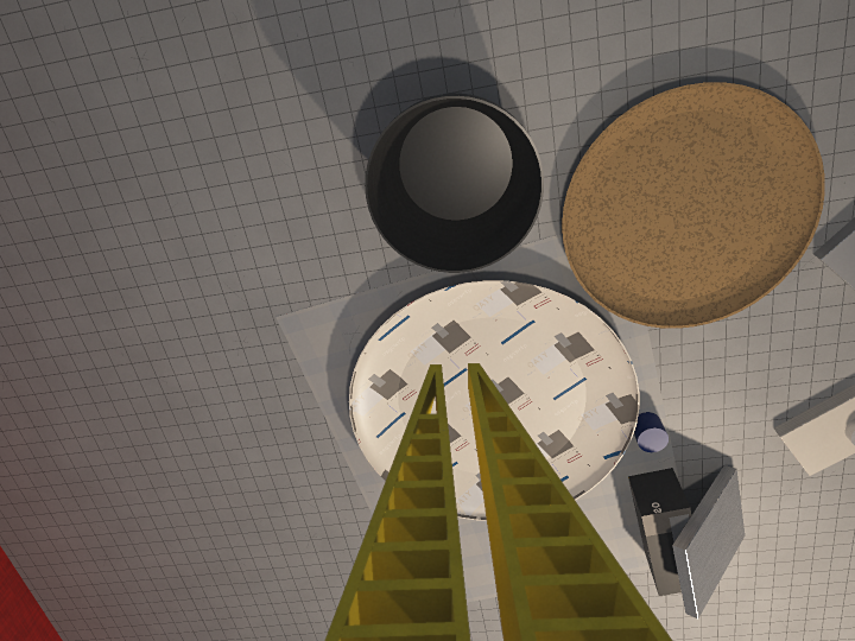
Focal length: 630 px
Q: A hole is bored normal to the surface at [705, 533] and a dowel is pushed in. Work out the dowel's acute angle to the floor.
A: approx. 41°
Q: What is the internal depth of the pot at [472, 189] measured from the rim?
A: approx. 7.6 cm
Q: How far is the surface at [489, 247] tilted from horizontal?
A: approx. 83°
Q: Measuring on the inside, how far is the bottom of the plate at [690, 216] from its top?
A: approx. 1.2 cm
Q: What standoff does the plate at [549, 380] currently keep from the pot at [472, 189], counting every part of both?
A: approx. 3.9 cm
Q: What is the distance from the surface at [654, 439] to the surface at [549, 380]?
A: approx. 11.4 cm
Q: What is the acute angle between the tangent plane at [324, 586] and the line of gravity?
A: approx. 90°
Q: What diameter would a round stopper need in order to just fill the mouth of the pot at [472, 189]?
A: approx. 12.4 cm
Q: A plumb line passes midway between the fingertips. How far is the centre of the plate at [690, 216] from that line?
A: approx. 19.5 cm
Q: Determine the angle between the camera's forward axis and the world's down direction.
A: approx. 27°
